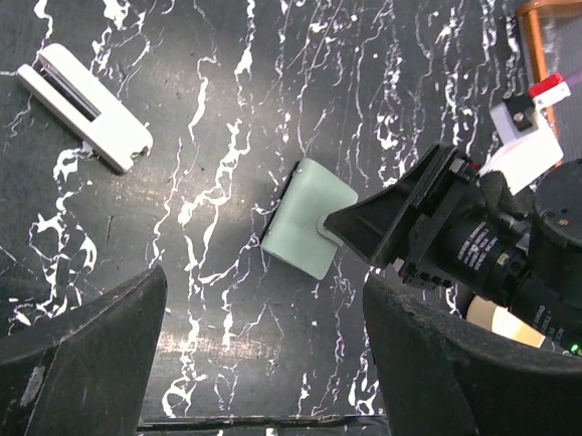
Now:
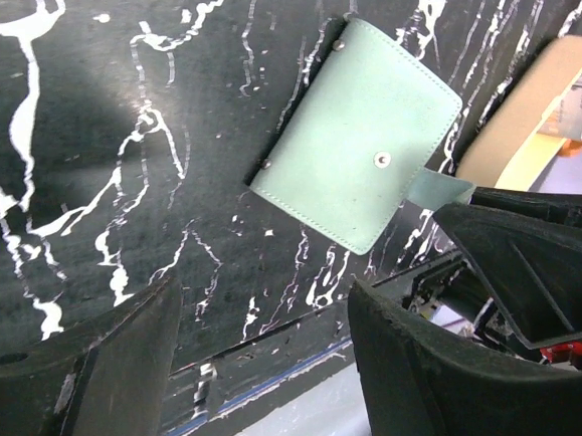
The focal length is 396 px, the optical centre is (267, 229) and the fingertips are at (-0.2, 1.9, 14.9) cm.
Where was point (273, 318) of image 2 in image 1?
[322, 404]
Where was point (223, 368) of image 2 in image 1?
out of view
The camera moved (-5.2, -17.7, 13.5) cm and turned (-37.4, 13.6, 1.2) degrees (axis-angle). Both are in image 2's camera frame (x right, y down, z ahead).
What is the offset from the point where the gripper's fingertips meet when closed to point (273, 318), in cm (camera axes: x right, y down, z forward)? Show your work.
In image 1: (322, 404)
Lens distortion: small
Without the rotation = (322, 404) rotated by (37.4, -13.6, -1.2) degrees = (224, 132)
Parallax in y = 132 - 318 = -186 px
Pixels from centre = 132 - 229 = -97 px
Depth = (focal length * move down - pixels from centre * move ahead) / parallax = (396 * (-17.7) - (-97) * 13.5) / (-186) = (-7009.2 - (-1309.5)) / (-186) = -5699.7 / (-186) = 30.6 cm
Right of the camera = (x - centre x) * depth / focal length = (273 - 267) * 30.6 / 396 = 0.5 cm
Down from the camera = (y - centre y) * depth / focal length = (318 - 229) * 30.6 / 396 = 6.9 cm
Offset = (right, down, depth) - fingertips = (0.5, 6.9, 30.6) - (-0.2, 1.9, 14.9) = (0.7, 5.0, 15.7) cm
Between the fingers? no
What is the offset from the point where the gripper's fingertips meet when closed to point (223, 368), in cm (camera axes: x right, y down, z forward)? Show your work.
In image 1: out of view, so can't triangulate
Depth by eye: about 30.1 cm
Right of the camera = (x - centre x) * depth / focal length = (223 - 267) * 30.1 / 396 = -3.3 cm
Down from the camera = (y - centre y) * depth / focal length = (368 - 229) * 30.1 / 396 = 10.6 cm
Offset = (right, down, depth) - fingertips = (-3.3, 10.6, 30.1) - (-0.2, 1.9, 14.9) = (-3.1, 8.7, 15.2) cm
Between the fingers? no
